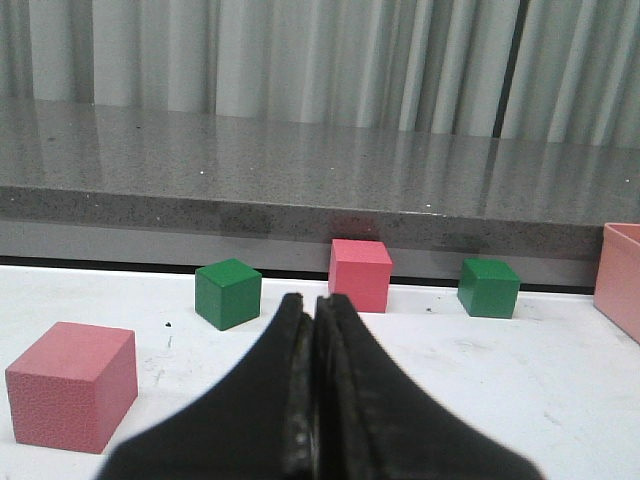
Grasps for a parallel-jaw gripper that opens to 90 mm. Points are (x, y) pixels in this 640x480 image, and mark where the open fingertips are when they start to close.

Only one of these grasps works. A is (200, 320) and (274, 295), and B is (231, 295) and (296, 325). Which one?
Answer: A

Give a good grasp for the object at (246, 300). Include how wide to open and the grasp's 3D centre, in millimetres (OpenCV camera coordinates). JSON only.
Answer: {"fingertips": [[186, 293], [269, 300]], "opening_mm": 84, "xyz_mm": [-94, 81, 500]}

